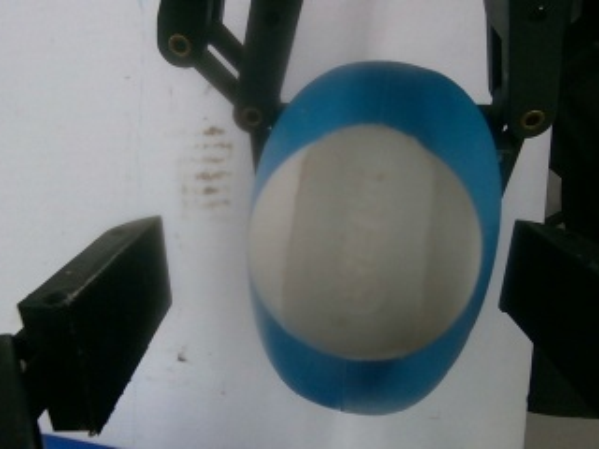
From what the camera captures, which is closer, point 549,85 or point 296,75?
point 549,85

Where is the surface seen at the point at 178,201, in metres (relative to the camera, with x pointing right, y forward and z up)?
(-0.094, 0.312, 0.018)

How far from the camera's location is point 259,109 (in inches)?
4.14

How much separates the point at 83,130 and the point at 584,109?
434mm

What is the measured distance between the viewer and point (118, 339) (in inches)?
3.07

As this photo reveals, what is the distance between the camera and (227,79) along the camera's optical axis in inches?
4.16

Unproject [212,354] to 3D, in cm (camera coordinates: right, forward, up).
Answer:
(-6.7, 31.2, -10.1)

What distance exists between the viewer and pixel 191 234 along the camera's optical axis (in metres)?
0.31

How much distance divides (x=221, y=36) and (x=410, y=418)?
0.28 metres

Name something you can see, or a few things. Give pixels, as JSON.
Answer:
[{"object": "white cap", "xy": [365, 247]}]

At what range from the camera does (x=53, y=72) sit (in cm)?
32.5

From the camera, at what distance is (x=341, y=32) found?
28.8 centimetres

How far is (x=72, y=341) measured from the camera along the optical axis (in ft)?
0.21

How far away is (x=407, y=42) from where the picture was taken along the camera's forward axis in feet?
0.93

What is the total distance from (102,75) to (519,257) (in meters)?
0.33

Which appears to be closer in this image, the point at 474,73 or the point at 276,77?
the point at 276,77

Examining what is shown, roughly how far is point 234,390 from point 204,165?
0.571 feet

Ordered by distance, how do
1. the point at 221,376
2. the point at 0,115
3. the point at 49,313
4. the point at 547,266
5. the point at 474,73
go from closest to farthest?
1. the point at 49,313
2. the point at 547,266
3. the point at 474,73
4. the point at 221,376
5. the point at 0,115
